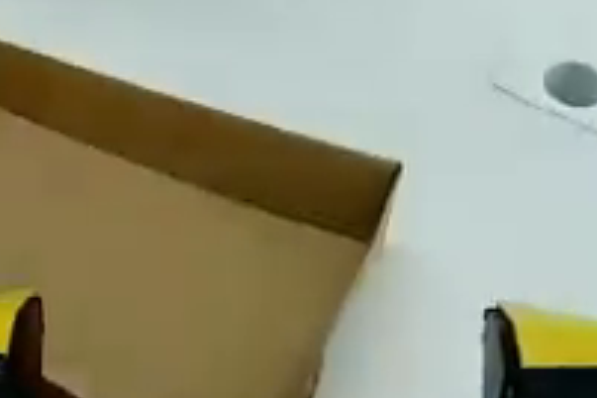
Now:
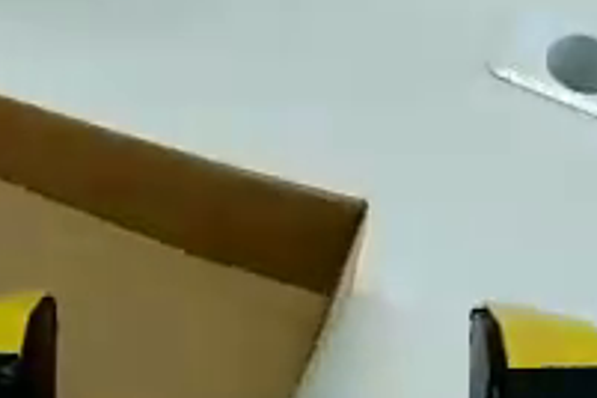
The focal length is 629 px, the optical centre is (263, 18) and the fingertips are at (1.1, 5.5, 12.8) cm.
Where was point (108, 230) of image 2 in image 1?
[171, 185]
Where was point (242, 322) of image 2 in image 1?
[285, 265]
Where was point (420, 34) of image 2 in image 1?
[435, 51]
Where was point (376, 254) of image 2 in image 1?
[403, 212]
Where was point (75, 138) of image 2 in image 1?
[151, 107]
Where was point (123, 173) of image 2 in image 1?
[190, 138]
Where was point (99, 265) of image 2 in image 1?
[163, 214]
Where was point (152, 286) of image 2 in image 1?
[211, 231]
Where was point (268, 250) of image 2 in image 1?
[315, 203]
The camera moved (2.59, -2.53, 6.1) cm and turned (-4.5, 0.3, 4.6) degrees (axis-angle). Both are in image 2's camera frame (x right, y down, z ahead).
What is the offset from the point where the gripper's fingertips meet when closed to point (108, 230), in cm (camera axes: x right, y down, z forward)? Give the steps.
In image 1: (171, 185)
Lens distortion: too large to triangulate
Depth by eye ≈ 24.3 cm
Right of the camera ≈ -6.4 cm
Down from the camera ≈ 8.7 cm
From the fingertips = (right, down, depth) − fingertips = (-6.4, 8.7, 24.3) − (1.1, 5.5, 12.8) = (-7.5, 3.2, 11.5) cm
Would closing now pinch that exact spot? no
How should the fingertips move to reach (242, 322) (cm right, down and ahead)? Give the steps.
In image 1: (285, 265)
Lens distortion: too large to triangulate
Depth by eye ≈ 20.4 cm
Right of the camera ≈ -0.8 cm
Down from the camera ≈ 10.7 cm
From the fingertips = (right, down, depth) − fingertips = (-0.8, 10.7, 20.4) − (1.1, 5.5, 12.8) = (-1.9, 5.2, 7.6) cm
Would closing now pinch that exact spot? no
